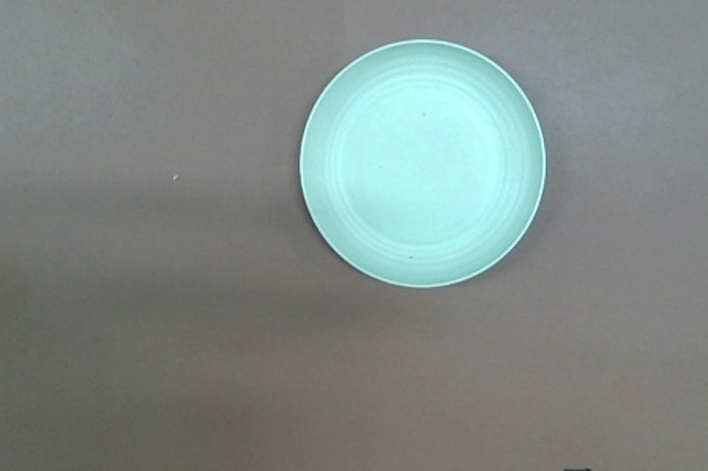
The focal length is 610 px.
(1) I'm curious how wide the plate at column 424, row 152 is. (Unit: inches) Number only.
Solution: 9.0
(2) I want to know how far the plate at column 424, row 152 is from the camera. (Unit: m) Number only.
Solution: 0.585
